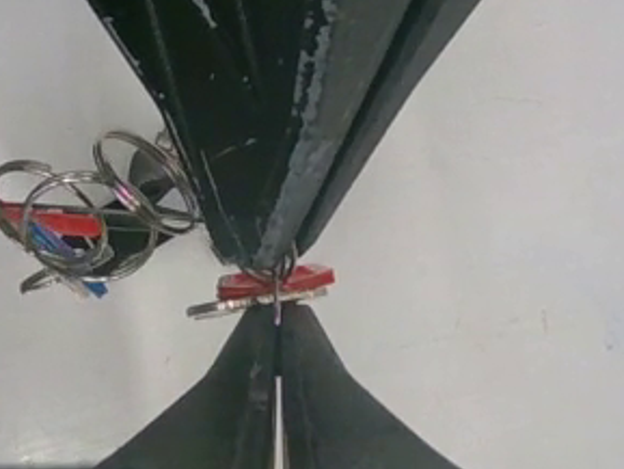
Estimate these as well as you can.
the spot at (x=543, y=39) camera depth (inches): 14.7
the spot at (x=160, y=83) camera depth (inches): 5.0
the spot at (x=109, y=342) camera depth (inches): 11.5
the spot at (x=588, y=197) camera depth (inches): 14.9
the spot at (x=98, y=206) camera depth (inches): 11.4
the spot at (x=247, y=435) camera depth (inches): 3.5
